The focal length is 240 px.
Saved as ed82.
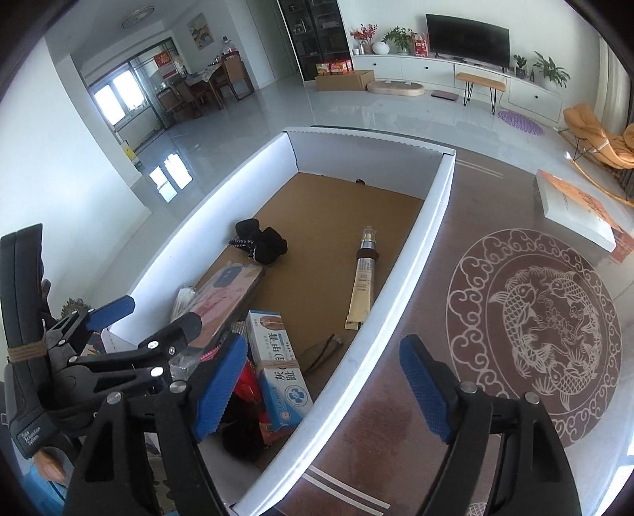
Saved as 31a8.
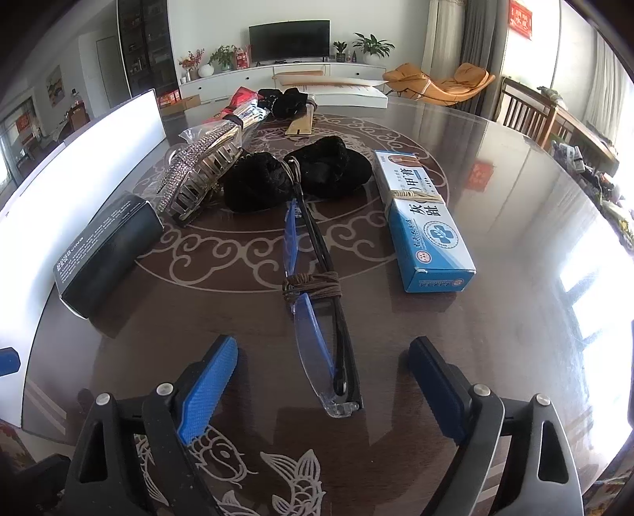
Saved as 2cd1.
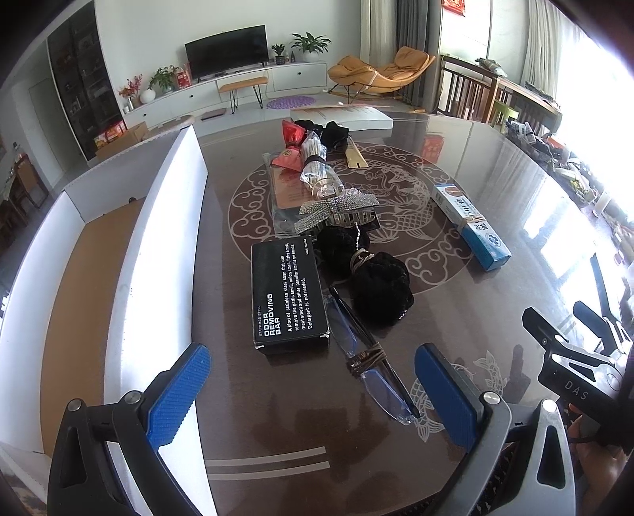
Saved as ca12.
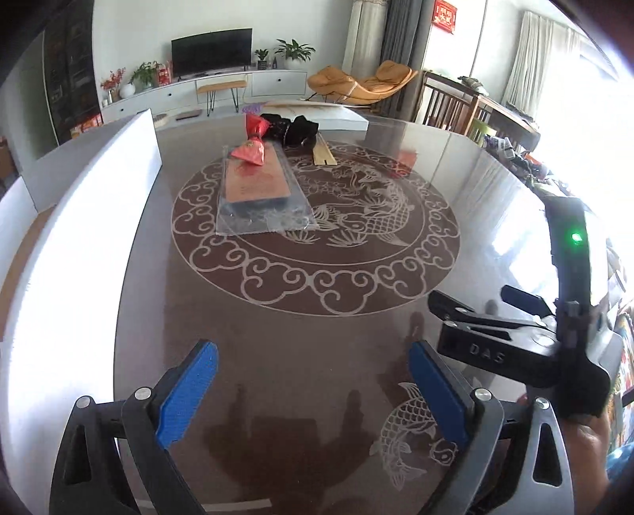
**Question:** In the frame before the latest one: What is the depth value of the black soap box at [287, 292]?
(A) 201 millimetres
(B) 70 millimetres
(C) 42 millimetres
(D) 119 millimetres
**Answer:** A

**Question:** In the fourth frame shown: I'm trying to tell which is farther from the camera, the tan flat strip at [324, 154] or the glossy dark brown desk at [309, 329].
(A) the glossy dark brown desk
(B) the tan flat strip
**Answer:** B

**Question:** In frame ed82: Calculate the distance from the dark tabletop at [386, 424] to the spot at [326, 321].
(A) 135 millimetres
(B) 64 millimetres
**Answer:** A

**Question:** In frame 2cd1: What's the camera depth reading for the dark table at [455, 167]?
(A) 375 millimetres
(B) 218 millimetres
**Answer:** A

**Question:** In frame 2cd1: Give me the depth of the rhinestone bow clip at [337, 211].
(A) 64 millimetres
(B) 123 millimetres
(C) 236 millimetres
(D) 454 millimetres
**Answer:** C

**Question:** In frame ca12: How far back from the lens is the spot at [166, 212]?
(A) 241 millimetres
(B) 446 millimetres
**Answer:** A

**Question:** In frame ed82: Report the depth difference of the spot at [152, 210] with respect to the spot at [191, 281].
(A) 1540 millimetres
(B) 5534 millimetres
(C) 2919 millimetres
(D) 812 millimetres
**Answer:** A

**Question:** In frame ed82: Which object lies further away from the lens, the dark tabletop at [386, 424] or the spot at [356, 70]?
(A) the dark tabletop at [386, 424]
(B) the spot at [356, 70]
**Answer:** B

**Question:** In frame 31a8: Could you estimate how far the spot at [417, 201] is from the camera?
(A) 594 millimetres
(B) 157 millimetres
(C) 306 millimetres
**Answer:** B

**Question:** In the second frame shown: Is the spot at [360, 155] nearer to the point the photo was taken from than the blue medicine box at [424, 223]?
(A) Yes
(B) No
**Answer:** B

